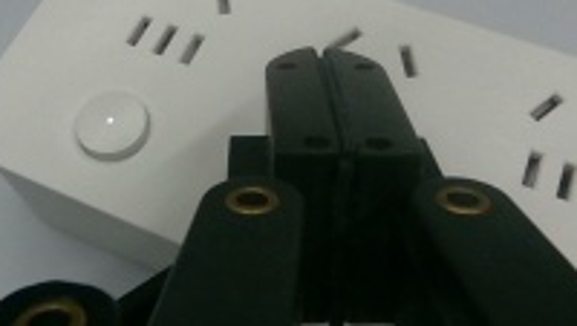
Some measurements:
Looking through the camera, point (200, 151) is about 4.7 inches away.
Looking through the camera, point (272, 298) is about 2.4 inches away.
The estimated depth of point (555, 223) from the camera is 4.5 inches.
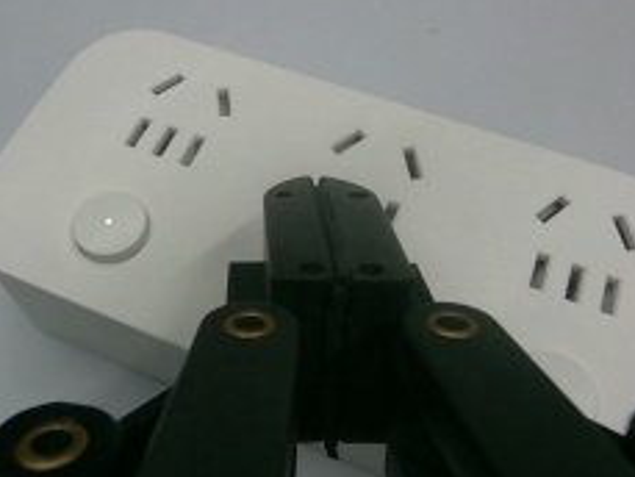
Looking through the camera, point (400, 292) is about 3.3 inches away.
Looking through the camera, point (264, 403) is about 2.5 inches away.
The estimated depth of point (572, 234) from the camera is 4.6 inches.
